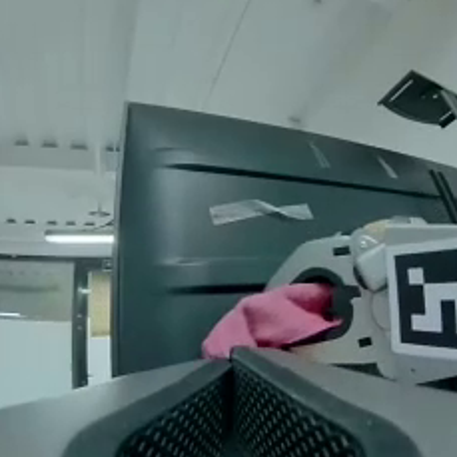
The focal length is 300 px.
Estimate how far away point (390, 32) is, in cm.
132.8
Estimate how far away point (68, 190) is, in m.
2.603
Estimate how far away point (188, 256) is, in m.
0.280
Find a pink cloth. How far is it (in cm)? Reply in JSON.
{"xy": [286, 316], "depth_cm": 21.2}
